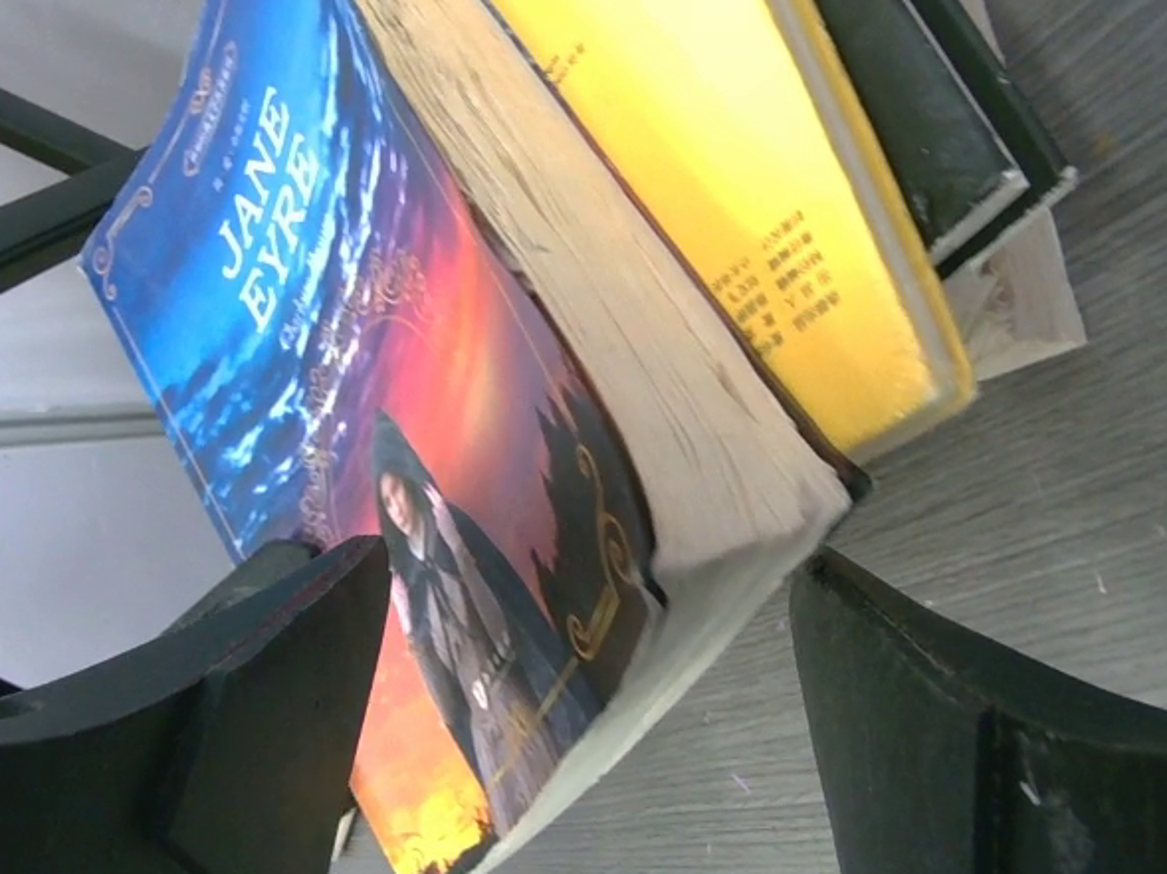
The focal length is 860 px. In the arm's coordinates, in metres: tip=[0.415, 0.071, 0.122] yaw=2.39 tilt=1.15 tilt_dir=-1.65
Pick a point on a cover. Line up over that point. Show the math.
Cover: pixel (357, 369)
Spot straight below the gripper: (584, 558)
Offset right in the picture ≈ -0.051 m
Offset up in the picture ≈ 0.034 m
Picture right, in the arm's axes = (cos(yaw), sin(yaw)) = (cos(2.39), sin(2.39)) = (-0.731, 0.683)
Picture up, in the arm's axes = (-sin(yaw), cos(yaw)) = (-0.683, -0.731)
Move = offset right × picture right + offset up × picture up = -0.051 × (-0.731, 0.683) + 0.034 × (-0.683, -0.731) = (0.014, -0.060) m
Goal = tip + move = (0.415, 0.071) + (0.014, -0.060) = (0.429, 0.011) m
Length of the move = √(0.014² + (-0.060)²) = 0.062 m
Lined up before moving (within 0.02 m)? 0.062 ≥ 0.02, so no
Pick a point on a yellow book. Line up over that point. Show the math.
Yellow book: pixel (684, 58)
Spot straight below the gripper: (584, 558)
Offset right in the picture ≈ 0.022 m
Offset up in the picture ≈ 0.079 m
Picture right, in the arm's axes = (cos(yaw), sin(yaw)) = (cos(2.39), sin(2.39)) = (-0.731, 0.683)
Picture up, in the arm's axes = (-sin(yaw), cos(yaw)) = (-0.683, -0.731)
Move = offset right × picture right + offset up × picture up = 0.022 × (-0.731, 0.683) + 0.079 × (-0.683, -0.731) = (-0.070, -0.043) m
Goal = tip + move = (0.415, 0.071) + (-0.070, -0.043) = (0.345, 0.028) m
Length of the move = √((-0.070)² + (-0.043)²) = 0.082 m
Lined up before moving (within 0.02 m)? 0.082 ≥ 0.02, so no
